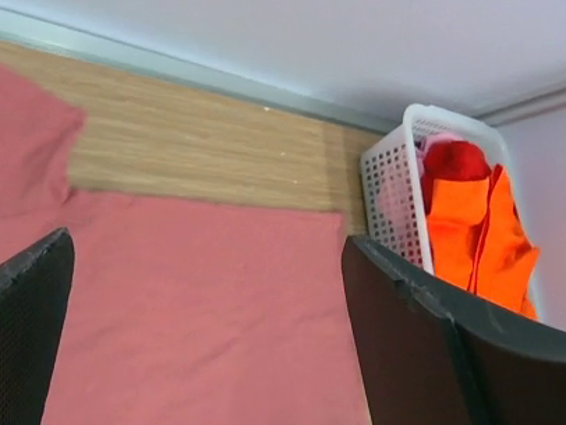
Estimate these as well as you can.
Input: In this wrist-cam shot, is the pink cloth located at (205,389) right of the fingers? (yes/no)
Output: No
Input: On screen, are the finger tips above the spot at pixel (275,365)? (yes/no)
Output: Yes
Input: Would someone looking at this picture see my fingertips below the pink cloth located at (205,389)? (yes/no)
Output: No
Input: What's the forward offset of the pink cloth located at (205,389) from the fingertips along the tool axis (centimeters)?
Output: 9.1 cm
